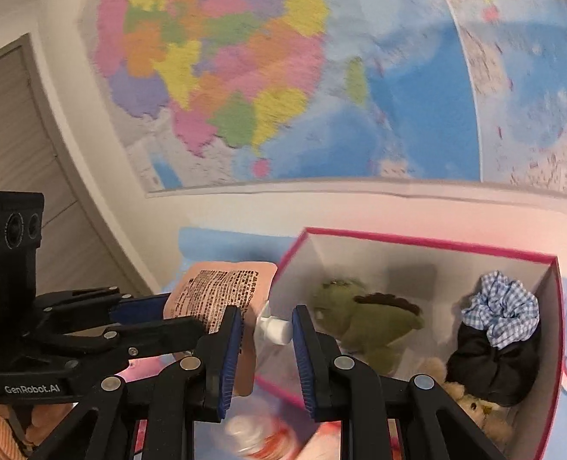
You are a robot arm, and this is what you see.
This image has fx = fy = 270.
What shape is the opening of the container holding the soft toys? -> Rectangular
Estimate how far from the lens the pink box near column 429, row 244 is. (in centimeters) -> 22.5 cm.
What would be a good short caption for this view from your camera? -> Robot gripper beside a box of soft toys
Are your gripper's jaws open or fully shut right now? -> Partly open
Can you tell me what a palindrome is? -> A palindrome is a word or phrase that reads the same forwards and backwards, such as 'level'.
